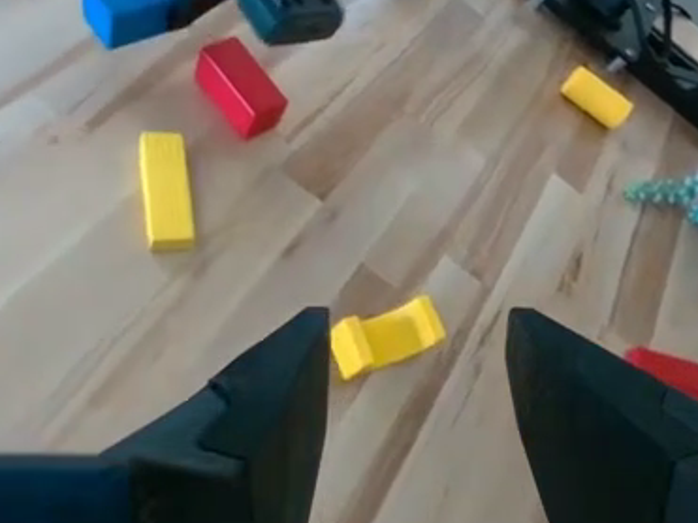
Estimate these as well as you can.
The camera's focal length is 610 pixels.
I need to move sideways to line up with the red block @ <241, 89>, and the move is 96mm to the left.
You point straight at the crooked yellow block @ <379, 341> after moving 7mm to the left and 131mm down.
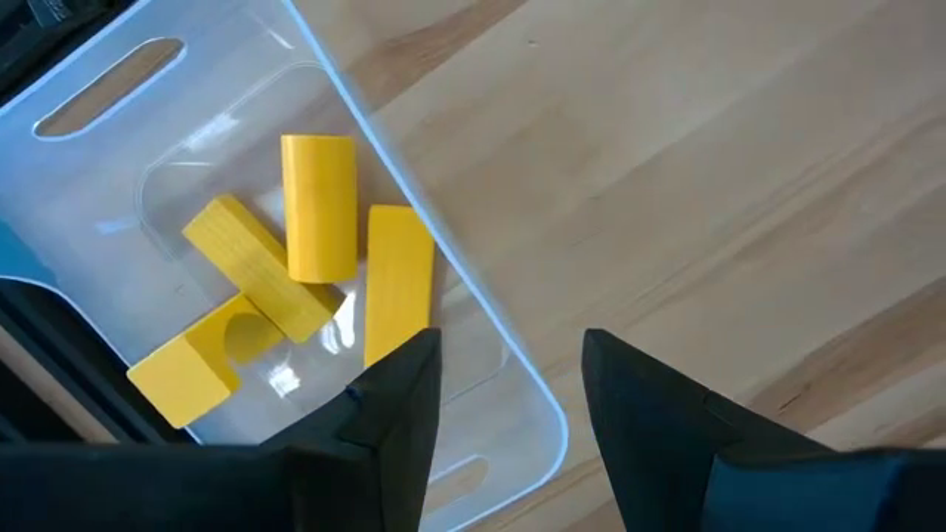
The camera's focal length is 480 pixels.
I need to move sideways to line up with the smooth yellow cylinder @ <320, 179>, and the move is 74mm to the left.
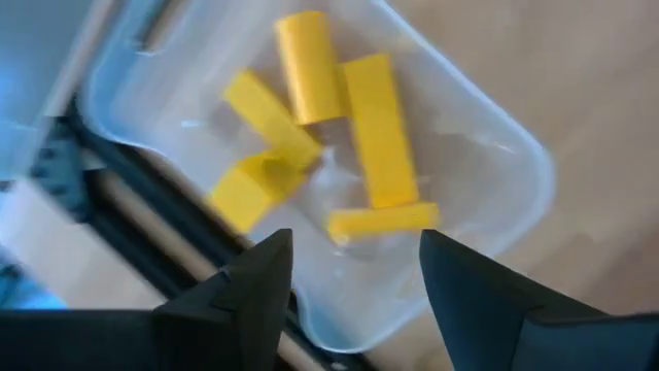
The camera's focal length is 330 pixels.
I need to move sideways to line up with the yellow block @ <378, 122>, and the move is 18mm to the right.
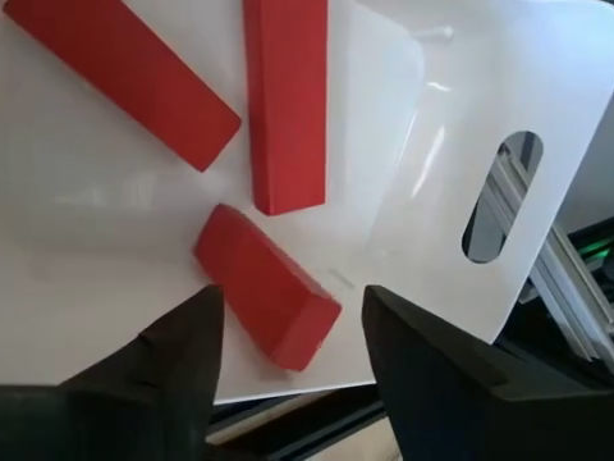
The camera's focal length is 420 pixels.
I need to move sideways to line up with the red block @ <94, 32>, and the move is 62mm to the left.
